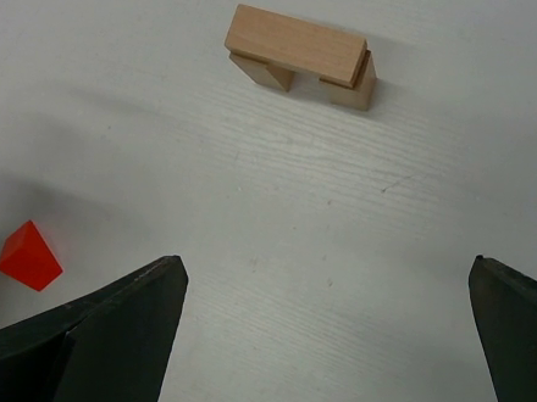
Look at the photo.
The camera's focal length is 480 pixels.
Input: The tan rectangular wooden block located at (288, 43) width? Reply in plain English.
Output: The tan rectangular wooden block located at (288, 43) measures 26 millimetres across.
